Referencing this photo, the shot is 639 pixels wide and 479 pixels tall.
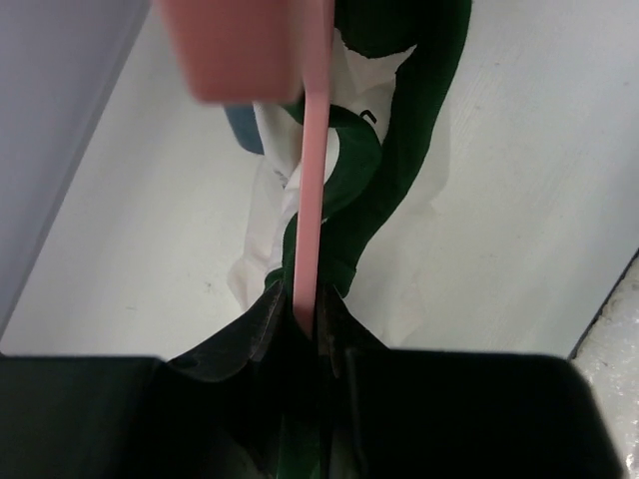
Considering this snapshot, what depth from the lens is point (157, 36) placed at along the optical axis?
562 mm

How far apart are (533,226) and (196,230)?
1.386ft

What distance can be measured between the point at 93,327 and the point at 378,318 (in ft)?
1.412

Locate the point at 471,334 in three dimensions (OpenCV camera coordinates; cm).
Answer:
(18.0, 10.3, 44.7)

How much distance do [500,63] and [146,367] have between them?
0.515 meters

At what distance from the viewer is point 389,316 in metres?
0.464

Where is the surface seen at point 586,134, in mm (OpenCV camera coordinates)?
(295, -121, 419)

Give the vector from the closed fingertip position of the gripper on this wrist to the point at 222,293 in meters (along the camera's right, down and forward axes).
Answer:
(-0.121, 0.049, 0.379)

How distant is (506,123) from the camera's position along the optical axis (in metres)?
0.440

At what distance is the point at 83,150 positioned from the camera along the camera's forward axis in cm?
59.6

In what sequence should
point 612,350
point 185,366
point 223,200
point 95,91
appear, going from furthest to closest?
1. point 95,91
2. point 223,200
3. point 612,350
4. point 185,366

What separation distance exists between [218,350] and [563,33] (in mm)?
520

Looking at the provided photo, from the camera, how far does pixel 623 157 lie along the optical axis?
0.410 meters

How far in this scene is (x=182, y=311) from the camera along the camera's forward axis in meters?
0.545

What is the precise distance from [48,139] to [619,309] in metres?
0.759

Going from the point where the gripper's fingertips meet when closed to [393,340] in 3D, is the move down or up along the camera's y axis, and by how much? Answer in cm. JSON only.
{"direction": "down", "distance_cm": 9.6}

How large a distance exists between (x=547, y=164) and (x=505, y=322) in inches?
7.21

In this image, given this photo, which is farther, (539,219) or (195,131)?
(195,131)

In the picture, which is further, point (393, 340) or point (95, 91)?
point (95, 91)

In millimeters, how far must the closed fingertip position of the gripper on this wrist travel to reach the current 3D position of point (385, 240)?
328

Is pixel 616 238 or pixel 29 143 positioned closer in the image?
pixel 616 238

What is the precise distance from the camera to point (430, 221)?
46.0cm

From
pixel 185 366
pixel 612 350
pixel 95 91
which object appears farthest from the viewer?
pixel 95 91

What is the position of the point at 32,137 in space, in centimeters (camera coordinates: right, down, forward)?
(-39.6, -15.2, 54.0)

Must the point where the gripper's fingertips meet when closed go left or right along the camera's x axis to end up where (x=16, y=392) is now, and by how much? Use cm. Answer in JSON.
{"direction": "left", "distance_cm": 1.9}

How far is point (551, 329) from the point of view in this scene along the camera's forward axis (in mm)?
426

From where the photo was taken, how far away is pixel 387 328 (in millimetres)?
465
